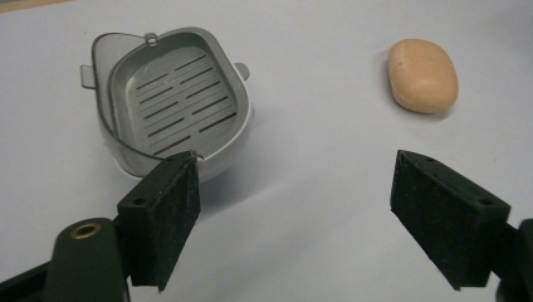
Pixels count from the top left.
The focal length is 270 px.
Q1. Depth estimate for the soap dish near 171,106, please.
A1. 7.3 inches from the camera.

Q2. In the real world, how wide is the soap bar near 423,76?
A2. Just about 2.2 inches.

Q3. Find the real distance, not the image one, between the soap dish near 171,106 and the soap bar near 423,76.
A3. I get 8.0 inches.

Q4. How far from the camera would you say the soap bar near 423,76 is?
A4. Somewhere near 9.0 inches.

